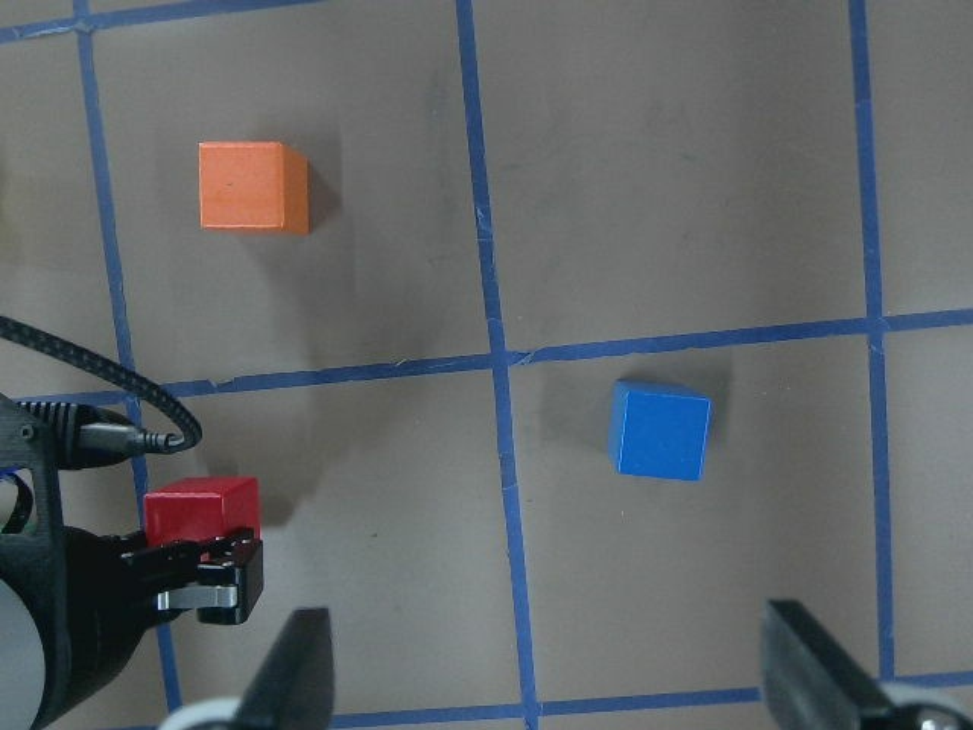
From the camera's viewpoint, would 'go left of the blue block at (660, 422)' be a good hint for finding the red block at (201, 508)? -> yes
If you cut the picture in two and binned the half without the blue block at (660, 422), which half, left or right, did you bin? -> left
